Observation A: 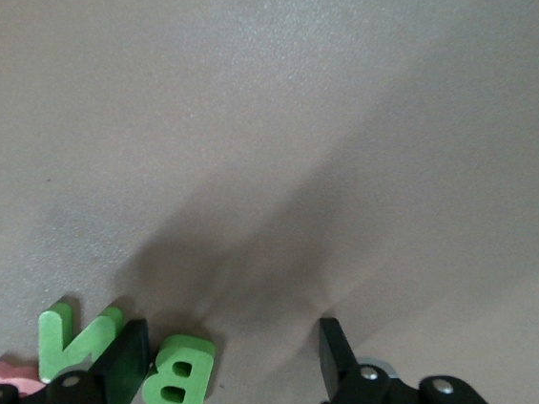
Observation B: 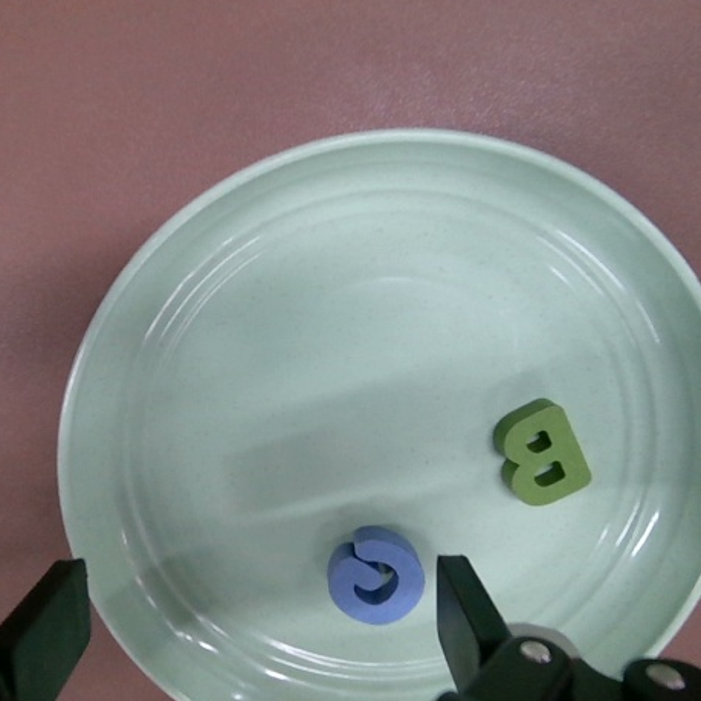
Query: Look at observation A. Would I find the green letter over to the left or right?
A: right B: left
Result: B: left
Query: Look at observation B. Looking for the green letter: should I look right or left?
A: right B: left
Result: A: right
